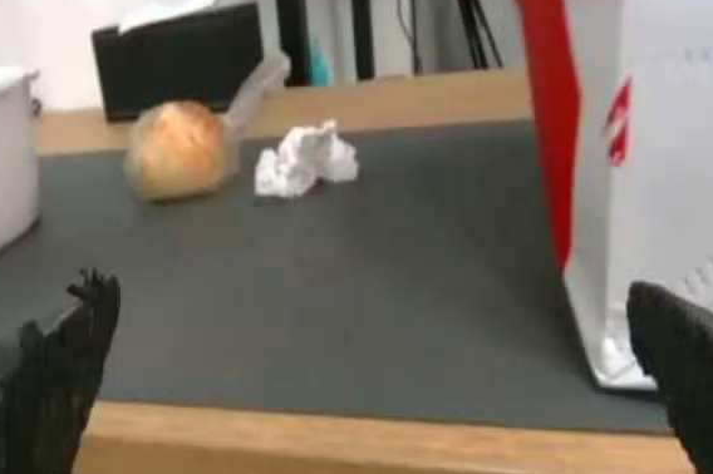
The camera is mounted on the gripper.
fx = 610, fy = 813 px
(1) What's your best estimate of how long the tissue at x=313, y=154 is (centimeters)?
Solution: around 8.2 cm
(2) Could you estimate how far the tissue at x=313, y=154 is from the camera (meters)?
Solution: 0.489 m.
